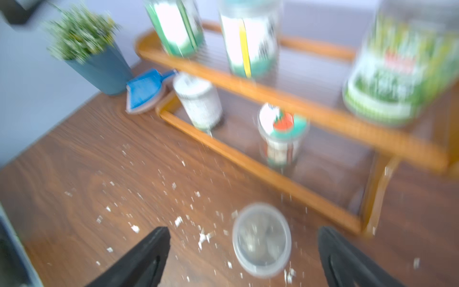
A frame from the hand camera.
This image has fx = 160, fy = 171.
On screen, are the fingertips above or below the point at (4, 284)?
above
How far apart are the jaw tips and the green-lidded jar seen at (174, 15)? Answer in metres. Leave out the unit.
0.298
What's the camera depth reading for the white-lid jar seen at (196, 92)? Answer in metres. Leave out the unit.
0.311
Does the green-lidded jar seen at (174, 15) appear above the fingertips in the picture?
yes
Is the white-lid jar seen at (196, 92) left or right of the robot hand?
left
